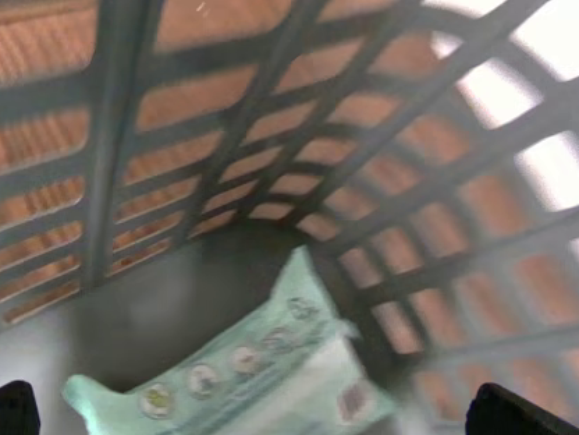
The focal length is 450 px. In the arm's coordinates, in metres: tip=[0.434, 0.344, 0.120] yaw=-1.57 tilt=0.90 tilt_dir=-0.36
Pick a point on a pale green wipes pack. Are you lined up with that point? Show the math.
Pale green wipes pack: pixel (247, 395)
Spot straight below the gripper: (162, 412)
Error right in the picture ~ 0.032 m
Error up in the picture ~ 0.007 m
Picture right, in the arm's axes = (cos(yaw), sin(yaw)) = (cos(-1.57), sin(-1.57)) = (0.001, -1.000)
Picture up, in the arm's axes = (-sin(yaw), cos(yaw)) = (1.000, 0.001)
Move = error right * picture right + error up * picture up = 0.032 * (0.001, -1.000) + 0.007 * (1.000, 0.001) = (0.007, -0.032) m
Goal = tip + move = (0.434, 0.344) + (0.007, -0.032) = (0.441, 0.312) m
Distance to move = sqrt(0.007**2 + (-0.032)**2) = 0.033 m
Lined up (within 0.02 m)? 0.033 >= 0.02, so no
